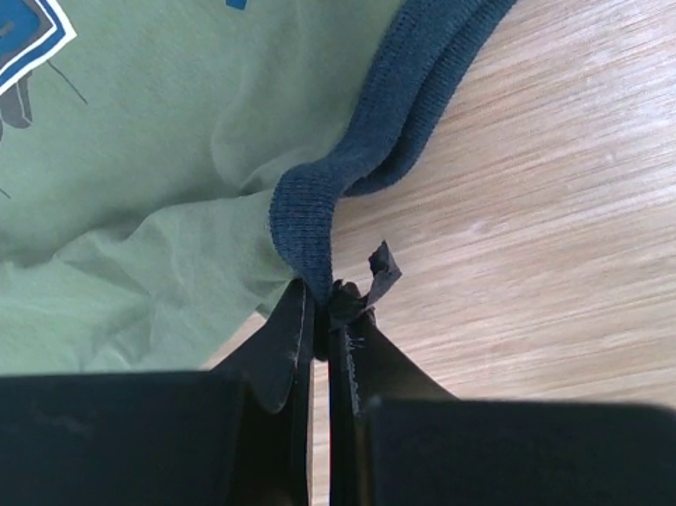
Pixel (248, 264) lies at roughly 0.195 metres from the camera.
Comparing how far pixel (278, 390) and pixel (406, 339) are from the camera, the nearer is pixel (278, 390).
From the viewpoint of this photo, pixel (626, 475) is 0.031 metres away.
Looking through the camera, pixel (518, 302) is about 0.183 metres away.
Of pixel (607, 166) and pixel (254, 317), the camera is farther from pixel (254, 317).
